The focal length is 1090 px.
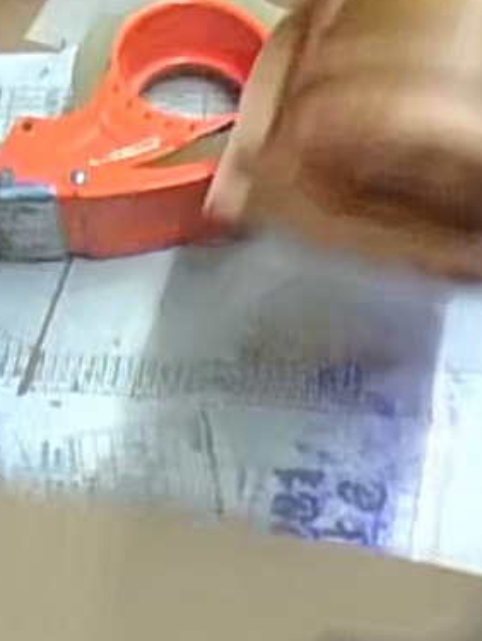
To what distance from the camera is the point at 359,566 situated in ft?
1.40

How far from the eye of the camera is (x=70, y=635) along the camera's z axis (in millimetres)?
418

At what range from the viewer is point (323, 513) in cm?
47.6

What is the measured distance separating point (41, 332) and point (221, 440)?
3.91 inches

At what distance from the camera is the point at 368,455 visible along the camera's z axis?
0.49 m

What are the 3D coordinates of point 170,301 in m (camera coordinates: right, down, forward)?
(-0.033, -0.009, 0.511)

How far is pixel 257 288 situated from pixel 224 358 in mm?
37

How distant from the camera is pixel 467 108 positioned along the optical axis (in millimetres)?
331

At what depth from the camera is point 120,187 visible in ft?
1.56

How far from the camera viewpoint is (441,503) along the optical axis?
0.48m

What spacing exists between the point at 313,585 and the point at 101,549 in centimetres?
8.0

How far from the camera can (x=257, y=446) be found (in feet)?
1.60

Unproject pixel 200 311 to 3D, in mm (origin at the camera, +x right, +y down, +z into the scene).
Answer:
(-19, -4, 511)

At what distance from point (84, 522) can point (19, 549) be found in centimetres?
2.6

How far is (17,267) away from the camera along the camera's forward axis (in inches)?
20.54

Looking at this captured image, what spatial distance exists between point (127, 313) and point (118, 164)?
0.07 metres

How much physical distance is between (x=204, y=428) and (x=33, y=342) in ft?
0.30

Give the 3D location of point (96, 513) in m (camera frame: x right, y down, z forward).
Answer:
(-0.054, 0.071, 0.417)
